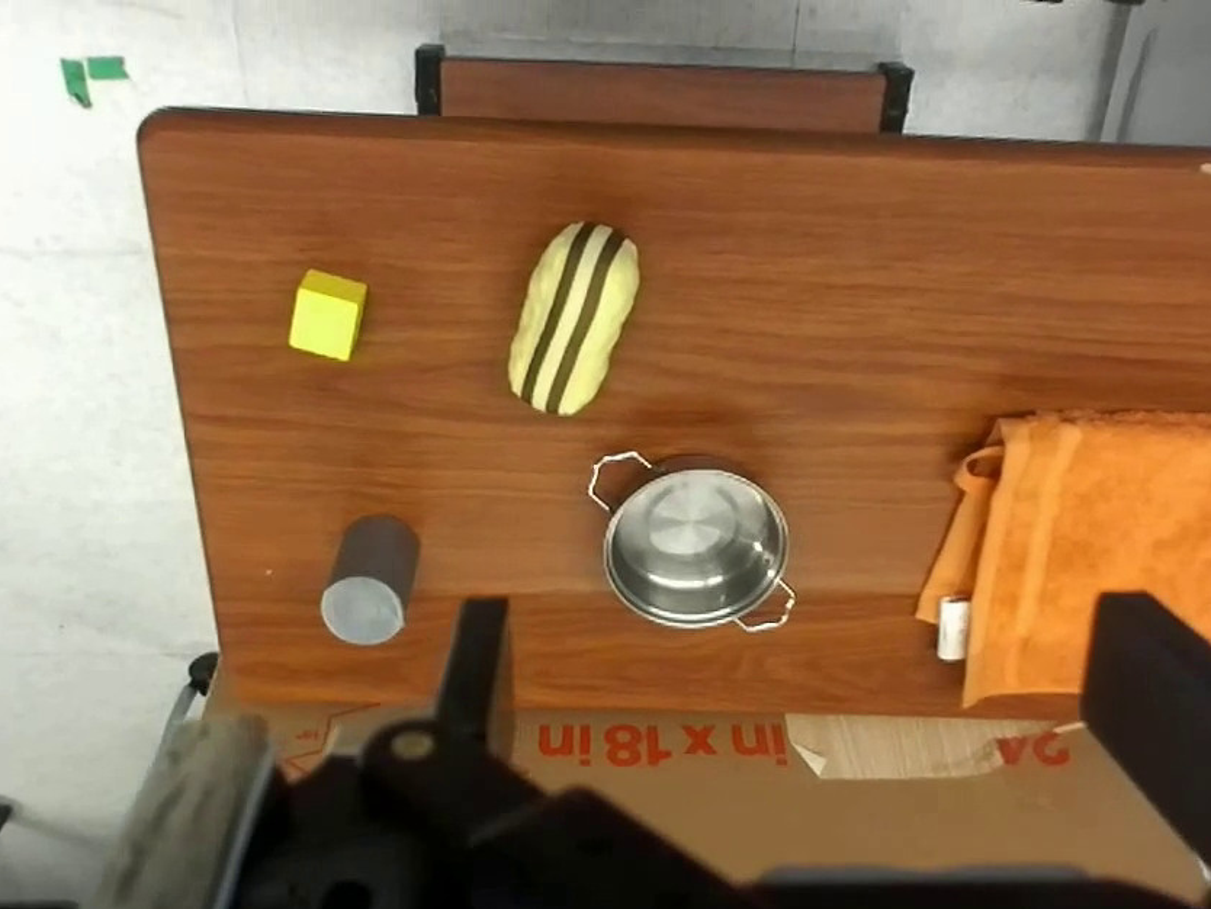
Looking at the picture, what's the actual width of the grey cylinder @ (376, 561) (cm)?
About 4.3 centimetres across.
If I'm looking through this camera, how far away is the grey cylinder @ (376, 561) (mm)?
The depth is 574 millimetres.
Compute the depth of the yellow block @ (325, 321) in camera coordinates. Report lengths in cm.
50.9 centimetres or so.
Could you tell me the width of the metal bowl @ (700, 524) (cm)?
Somewhere near 10.0 centimetres.
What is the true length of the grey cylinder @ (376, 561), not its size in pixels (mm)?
73 millimetres or so.
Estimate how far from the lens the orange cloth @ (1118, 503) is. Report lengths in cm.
The camera is 54.1 centimetres from the orange cloth @ (1118, 503).
